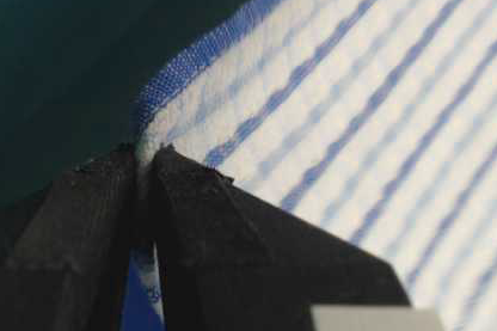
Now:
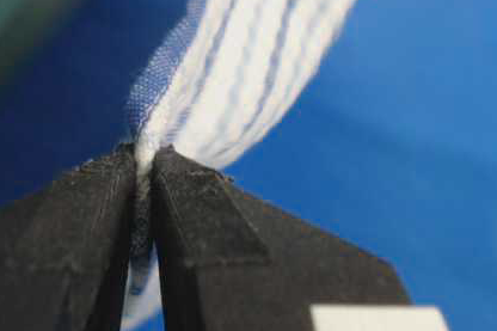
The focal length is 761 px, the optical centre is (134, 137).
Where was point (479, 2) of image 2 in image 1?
out of view
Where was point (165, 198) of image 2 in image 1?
on the gripper
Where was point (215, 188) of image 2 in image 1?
on the gripper
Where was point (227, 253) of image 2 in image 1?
on the gripper
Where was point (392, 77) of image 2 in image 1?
out of view
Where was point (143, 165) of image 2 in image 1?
moved
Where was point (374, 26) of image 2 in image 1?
out of view
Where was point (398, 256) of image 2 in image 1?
out of view
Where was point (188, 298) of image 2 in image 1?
on the gripper
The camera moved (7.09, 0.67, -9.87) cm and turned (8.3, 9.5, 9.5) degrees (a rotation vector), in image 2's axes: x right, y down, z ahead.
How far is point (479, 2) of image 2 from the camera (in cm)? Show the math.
In image 1: out of view, so can't triangulate
Depth ≈ 44.3 cm
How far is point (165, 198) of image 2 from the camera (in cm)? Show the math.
In image 1: it moves with the camera, so can't triangulate
Depth ≈ 12.4 cm
